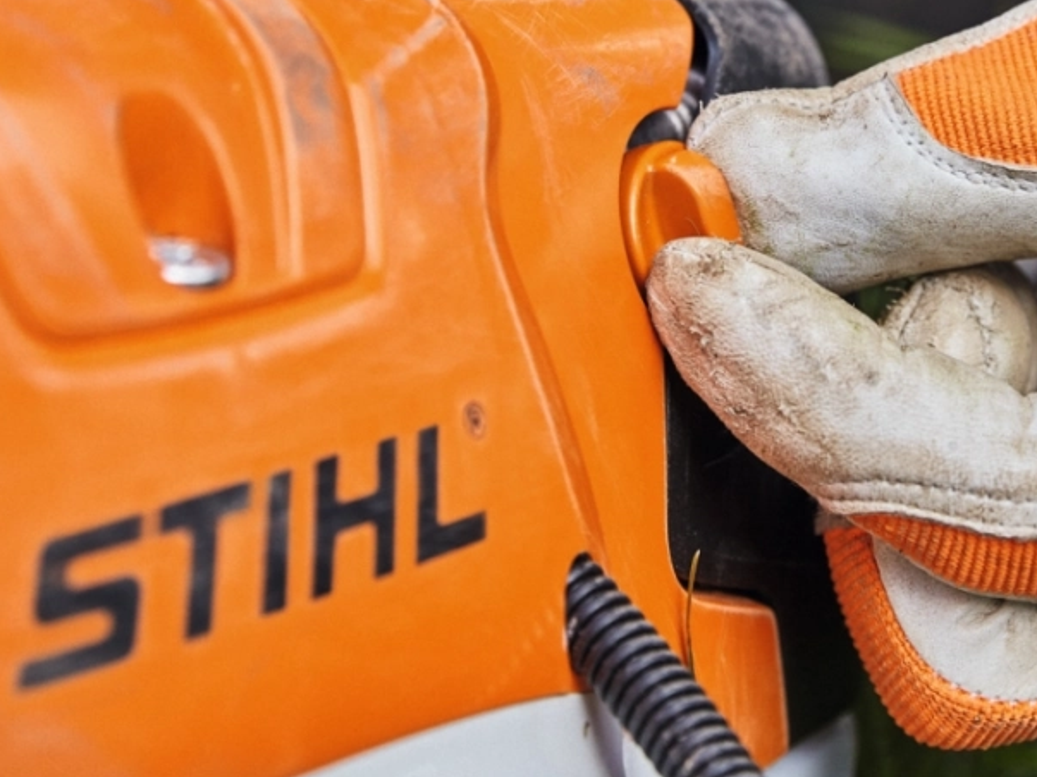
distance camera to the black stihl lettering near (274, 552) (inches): 11.3
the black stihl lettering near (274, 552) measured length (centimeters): 5.7
